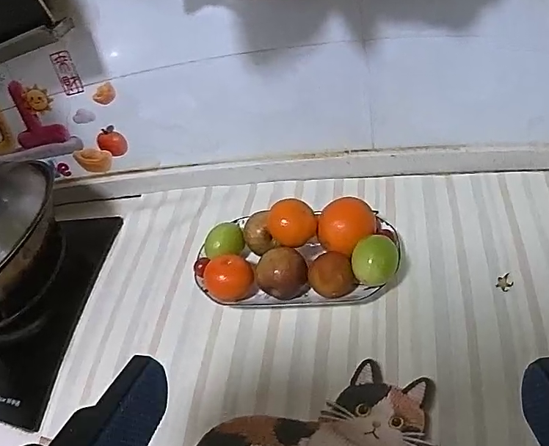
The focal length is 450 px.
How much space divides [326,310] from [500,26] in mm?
447

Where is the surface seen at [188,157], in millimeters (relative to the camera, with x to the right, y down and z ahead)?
(-150, -112, 767)

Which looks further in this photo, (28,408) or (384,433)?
(28,408)

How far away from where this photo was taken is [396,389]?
1.520ft

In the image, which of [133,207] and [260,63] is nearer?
[260,63]

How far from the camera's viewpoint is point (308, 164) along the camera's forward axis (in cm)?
72.6

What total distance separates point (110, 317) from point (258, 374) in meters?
0.253

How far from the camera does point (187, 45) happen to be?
0.614 metres

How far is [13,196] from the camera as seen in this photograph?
24.39 inches

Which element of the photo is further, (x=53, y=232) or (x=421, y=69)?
(x=53, y=232)

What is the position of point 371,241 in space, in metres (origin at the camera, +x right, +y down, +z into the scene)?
(0.113, 0.022, 0.525)

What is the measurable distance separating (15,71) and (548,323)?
907 mm

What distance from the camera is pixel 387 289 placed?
1.840 feet

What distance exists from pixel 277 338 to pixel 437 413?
0.212 meters

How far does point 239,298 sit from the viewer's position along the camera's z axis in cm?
56.7

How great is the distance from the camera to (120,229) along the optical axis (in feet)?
2.515

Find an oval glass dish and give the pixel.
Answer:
(250, 301)

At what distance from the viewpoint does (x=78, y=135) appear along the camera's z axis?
765 millimetres
